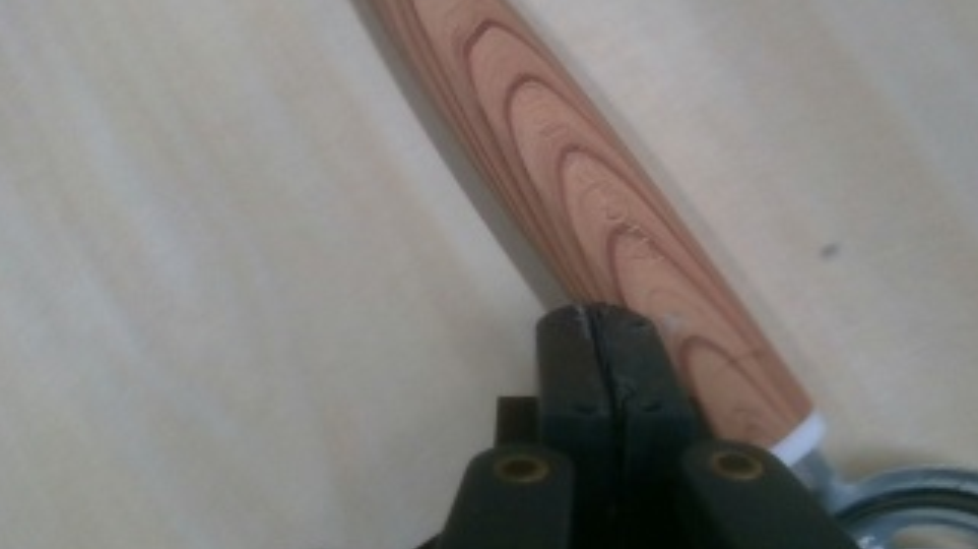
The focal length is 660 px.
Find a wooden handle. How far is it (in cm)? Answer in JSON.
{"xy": [595, 215], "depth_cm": 9.9}
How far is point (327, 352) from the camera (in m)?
0.127
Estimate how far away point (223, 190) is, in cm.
12.9
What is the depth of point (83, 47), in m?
0.132
